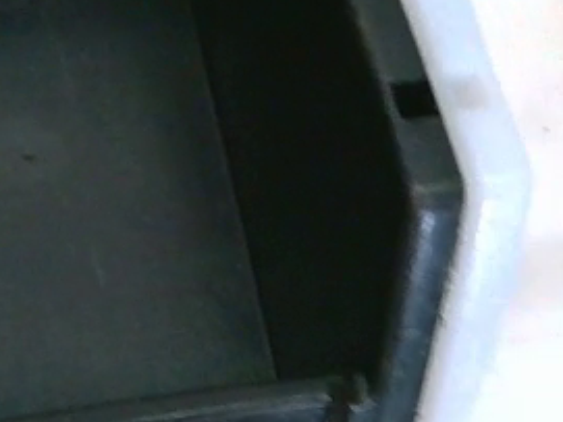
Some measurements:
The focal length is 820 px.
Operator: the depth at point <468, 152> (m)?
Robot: 0.133
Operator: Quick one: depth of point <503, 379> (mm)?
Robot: 157
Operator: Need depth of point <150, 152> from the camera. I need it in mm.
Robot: 202
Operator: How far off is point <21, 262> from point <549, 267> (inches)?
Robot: 5.3
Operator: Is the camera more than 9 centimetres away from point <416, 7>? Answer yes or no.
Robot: Yes
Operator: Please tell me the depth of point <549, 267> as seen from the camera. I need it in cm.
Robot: 22.3
